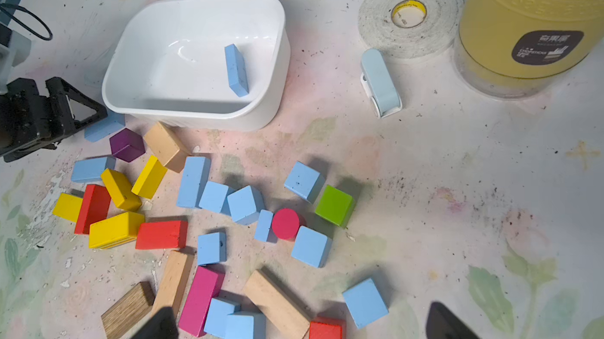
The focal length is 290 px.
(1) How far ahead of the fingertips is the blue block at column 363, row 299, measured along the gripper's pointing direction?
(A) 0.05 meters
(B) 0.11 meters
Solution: B
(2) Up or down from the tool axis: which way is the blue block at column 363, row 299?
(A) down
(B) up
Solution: A
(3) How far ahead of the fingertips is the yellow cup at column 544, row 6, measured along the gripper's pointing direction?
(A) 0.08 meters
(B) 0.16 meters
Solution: B
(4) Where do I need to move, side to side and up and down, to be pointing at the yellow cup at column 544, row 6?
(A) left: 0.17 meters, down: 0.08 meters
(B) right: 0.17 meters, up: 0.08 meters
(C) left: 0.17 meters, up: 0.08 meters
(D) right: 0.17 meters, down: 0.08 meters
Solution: B
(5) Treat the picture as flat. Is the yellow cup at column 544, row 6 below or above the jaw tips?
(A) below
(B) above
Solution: B
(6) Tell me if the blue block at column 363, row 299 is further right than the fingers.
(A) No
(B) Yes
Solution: B
